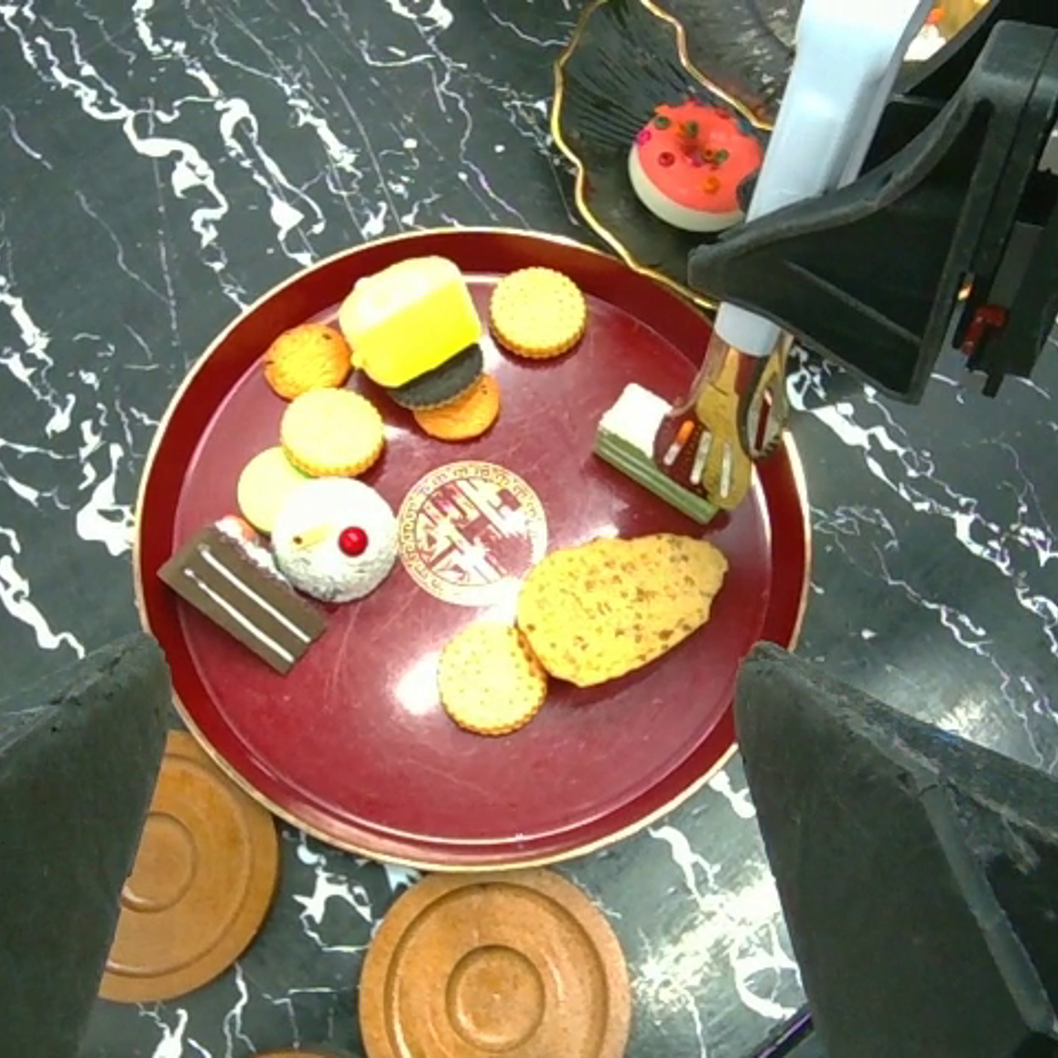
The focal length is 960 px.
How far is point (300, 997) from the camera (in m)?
0.392
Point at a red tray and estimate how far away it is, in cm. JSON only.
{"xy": [424, 794], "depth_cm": 41.2}
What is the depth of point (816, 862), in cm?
11.5
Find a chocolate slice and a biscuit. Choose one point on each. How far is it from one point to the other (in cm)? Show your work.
Chocolate slice: pixel (210, 574), depth ≈ 40.3 cm
Biscuit: pixel (490, 677), depth ≈ 41.4 cm
Offset across the image ≈ 12.7 cm
Depth offset = 41.4 - 40.3 = 1.1 cm
Distance = √(offset across the image² + depth offset²) = √(12.7² + 1.1²) = 12.7 cm
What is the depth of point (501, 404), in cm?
46.7
